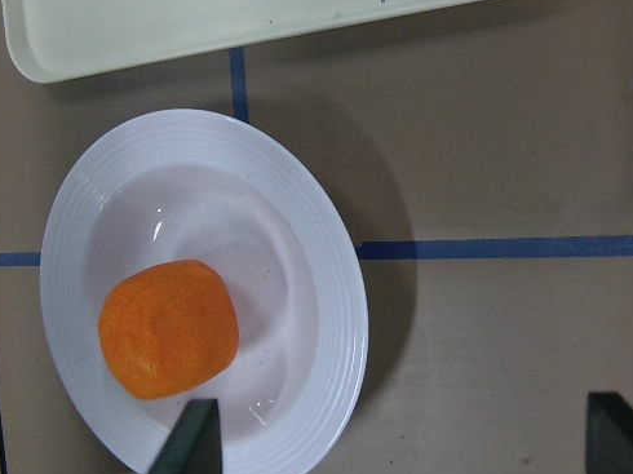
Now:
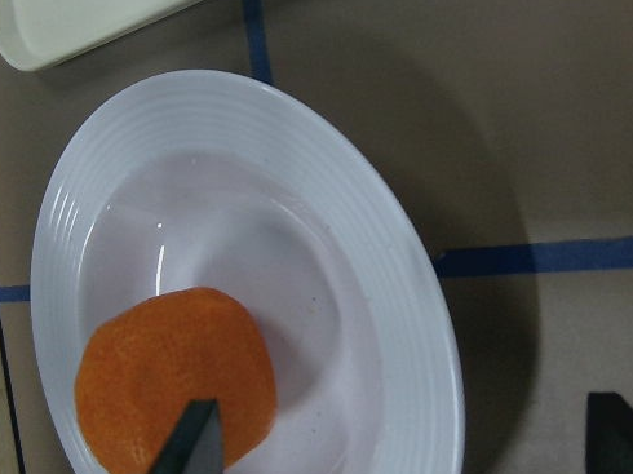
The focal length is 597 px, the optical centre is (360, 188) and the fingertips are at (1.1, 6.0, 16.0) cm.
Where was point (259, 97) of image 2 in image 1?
[244, 134]
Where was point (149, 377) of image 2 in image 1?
[162, 317]
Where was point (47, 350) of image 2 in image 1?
[51, 303]
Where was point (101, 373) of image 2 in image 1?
[125, 314]
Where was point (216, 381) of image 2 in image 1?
[206, 322]
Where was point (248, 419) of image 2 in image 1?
[224, 348]
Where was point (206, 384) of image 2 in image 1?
[200, 323]
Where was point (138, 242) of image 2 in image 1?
[136, 224]
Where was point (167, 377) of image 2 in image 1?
[175, 318]
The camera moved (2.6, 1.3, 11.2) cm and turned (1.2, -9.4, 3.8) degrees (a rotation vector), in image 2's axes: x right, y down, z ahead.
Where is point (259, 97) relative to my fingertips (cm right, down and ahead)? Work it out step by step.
In image 1: (244, 134)
Lens distortion: small
With the camera's turn undone = (244, 134) rotated by (-1.2, 9.4, -3.8) degrees = (341, 152)
Parallax in x = 341 - 259 = 82 px
Pixels from centre = 341 - 360 = -19 px
Depth = (focal length · move right - pixels from centre · move ahead) / parallax = (597 · 2.6 - (-19) · 11.2) / 82 = (1552.2 - (-212.8)) / 82 = 1765 / 82 = 21.5 cm
Right of the camera = (x - centre x) · depth / focal length = (259 - 360) · 21.5 / 597 = -3.6 cm
Down from the camera = (y - centre y) · depth / focal length = (97 - 188) · 21.5 / 597 = -3.3 cm
From the fingertips = (right, down, depth) - fingertips = (-3.6, -3.3, 21.5) - (1.1, 6.0, 16.0) = (-4.7, -9.3, 5.5) cm
Between the fingers? no
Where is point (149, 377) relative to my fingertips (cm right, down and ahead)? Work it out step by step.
In image 1: (162, 317)
Lens distortion: small
With the camera's turn undone = (162, 317) rotated by (-1.2, 9.4, -3.8) degrees = (274, 334)
Parallax in x = 274 - 149 = 125 px
Pixels from centre = 274 - 360 = -86 px
Depth = (focal length · move right - pixels from centre · move ahead) / parallax = (597 · 2.6 - (-86) · 11.2) / 125 = (1552.2 - (-963.2)) / 125 = 2515.4 / 125 = 20.1 cm
Right of the camera = (x - centre x) · depth / focal length = (149 - 360) · 20.1 / 597 = -7.1 cm
Down from the camera = (y - centre y) · depth / focal length = (377 - 188) · 20.1 / 597 = 6.4 cm
From the fingertips = (right, down, depth) - fingertips = (-7.1, 6.4, 20.1) - (1.1, 6.0, 16.0) = (-8.2, 0.4, 4.1) cm
Between the fingers? no
